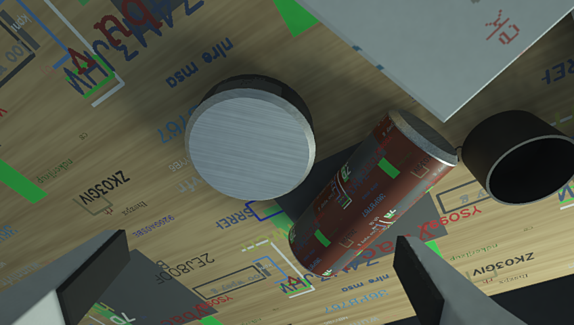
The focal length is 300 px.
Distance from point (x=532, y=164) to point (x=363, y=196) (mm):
138
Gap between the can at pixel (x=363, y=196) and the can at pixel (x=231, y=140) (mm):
21
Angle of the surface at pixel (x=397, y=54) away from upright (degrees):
90
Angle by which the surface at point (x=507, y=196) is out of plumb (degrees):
0
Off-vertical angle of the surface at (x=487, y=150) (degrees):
0
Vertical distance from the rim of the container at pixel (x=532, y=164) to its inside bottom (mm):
33
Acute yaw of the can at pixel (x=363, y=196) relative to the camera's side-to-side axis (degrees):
60
